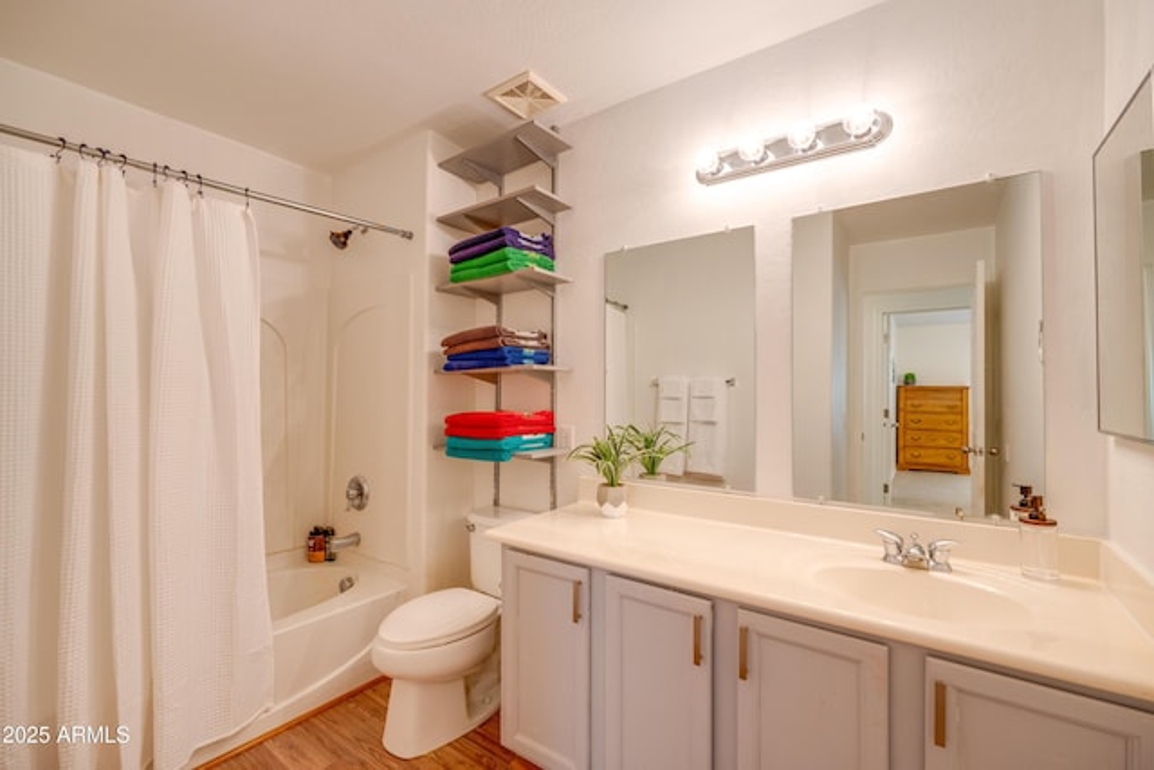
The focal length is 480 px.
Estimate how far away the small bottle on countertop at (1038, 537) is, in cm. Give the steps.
Edges: (1037, 494), (1038, 579)
True size ~ 20.9 cm
Size in the image = sqrt((1038 - 1037)**2 + (579 - 494)**2) = 85 px
Distance from the camera = focal length * true size / size in the image = 480 * 20.9 / 85 = 118.0 cm
